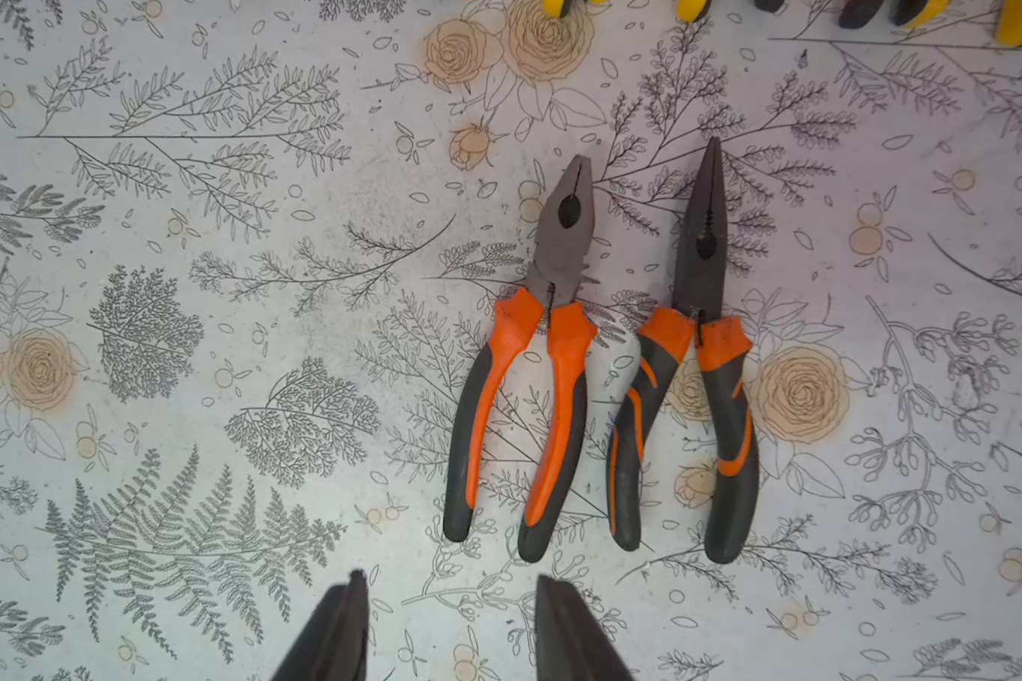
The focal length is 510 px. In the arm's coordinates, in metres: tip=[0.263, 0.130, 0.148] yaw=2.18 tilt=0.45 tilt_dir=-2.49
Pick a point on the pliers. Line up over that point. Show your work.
Pliers: pixel (568, 215)
Where the gripper would land: (453, 449)
Error right in the image ≈ 0.048 m
Error up in the image ≈ 0.095 m
Image right, in the arm's axes = (cos(yaw), sin(yaw)) = (cos(2.18), sin(2.18)) = (-0.572, 0.820)
Image up, in the arm's axes = (-sin(yaw), cos(yaw)) = (-0.820, -0.572)
Move = error right × image right + error up × image up = 0.048 × (-0.572, 0.820) + 0.095 × (-0.820, -0.572) = (-0.105, -0.015) m
Goal = tip + move = (0.263, 0.130) + (-0.105, -0.015) = (0.158, 0.115) m
Distance to move = √((-0.105)² + (-0.015)²) = 0.106 m
Lined up before moving (within 0.02 m)? 0.106 ≥ 0.02, so no
